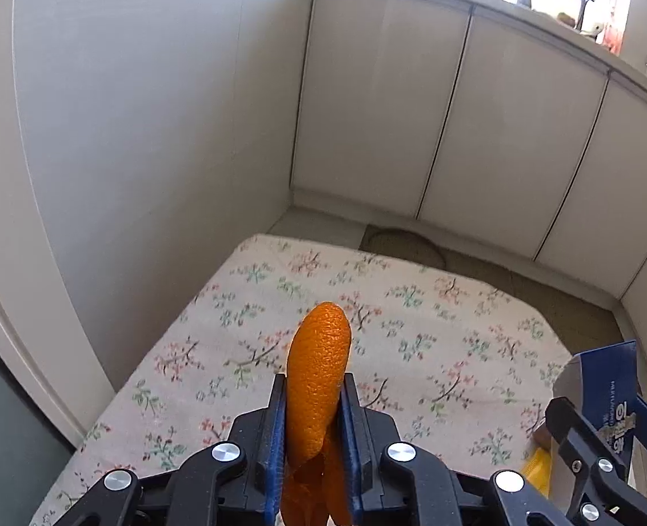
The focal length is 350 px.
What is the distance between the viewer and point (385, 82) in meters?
0.828

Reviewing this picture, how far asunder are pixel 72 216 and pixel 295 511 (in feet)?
1.300

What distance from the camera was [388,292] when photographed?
1.459 ft

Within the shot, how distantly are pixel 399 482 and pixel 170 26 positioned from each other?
1.751 ft

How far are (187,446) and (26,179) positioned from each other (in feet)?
0.821

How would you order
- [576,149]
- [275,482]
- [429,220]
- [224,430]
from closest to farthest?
[275,482] < [224,430] < [576,149] < [429,220]

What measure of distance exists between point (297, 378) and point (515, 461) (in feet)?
1.053

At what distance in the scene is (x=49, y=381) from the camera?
0.686ft

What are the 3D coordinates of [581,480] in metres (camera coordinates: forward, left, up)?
(0.087, -0.100, -0.079)

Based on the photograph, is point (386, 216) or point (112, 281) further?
point (386, 216)

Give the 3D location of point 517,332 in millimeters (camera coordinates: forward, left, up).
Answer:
(429, -270, -90)

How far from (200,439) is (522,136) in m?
0.956

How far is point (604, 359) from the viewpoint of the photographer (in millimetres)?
122

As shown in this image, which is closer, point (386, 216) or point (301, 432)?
point (301, 432)

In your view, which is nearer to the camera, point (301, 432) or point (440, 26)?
point (301, 432)

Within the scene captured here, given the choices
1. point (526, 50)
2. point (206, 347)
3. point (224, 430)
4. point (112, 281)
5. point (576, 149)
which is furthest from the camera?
point (576, 149)

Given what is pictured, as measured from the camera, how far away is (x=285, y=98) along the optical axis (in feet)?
2.768

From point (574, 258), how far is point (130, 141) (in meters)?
1.166

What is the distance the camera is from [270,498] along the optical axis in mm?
60

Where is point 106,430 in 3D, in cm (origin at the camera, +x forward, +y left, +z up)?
(25.1, 20.0, -14.8)

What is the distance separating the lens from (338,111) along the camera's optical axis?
914 millimetres

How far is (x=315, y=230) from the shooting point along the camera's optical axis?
3.502 ft

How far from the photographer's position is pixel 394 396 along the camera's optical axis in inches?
13.09
